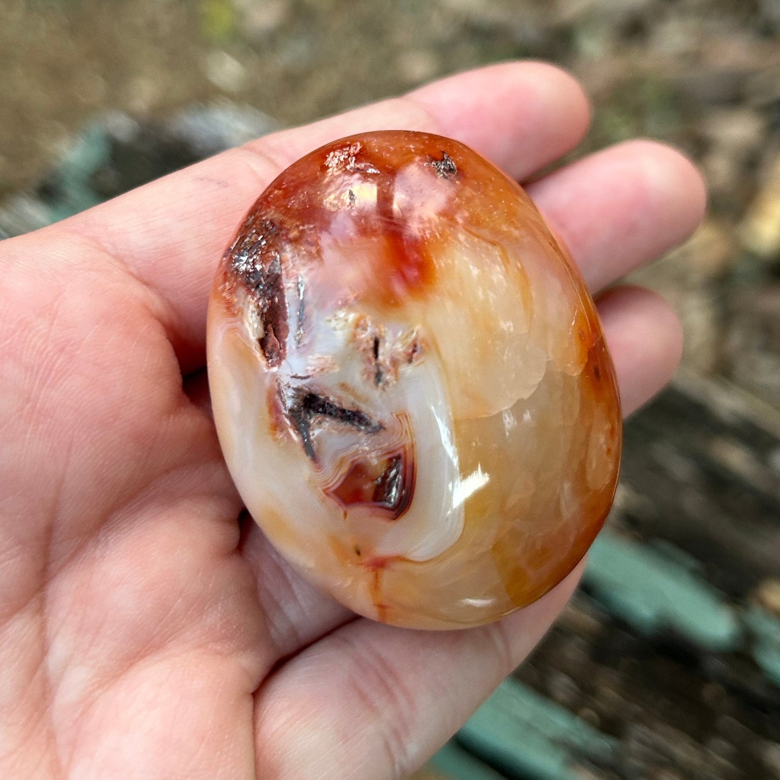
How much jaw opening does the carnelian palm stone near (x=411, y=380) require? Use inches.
2.0 in

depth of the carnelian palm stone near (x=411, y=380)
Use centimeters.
15.0 cm

